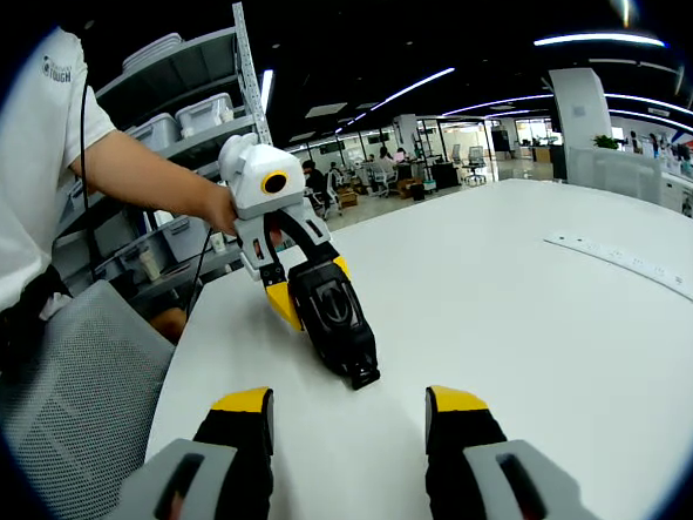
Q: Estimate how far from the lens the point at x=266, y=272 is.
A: 229 mm.
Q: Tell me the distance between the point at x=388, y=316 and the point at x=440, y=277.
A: 91 mm.
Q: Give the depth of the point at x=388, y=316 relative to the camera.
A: 250 mm.
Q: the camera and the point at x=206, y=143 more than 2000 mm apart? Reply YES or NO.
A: NO.
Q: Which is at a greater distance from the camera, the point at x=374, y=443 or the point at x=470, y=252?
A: The point at x=470, y=252.
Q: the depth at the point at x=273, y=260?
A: 238 mm.
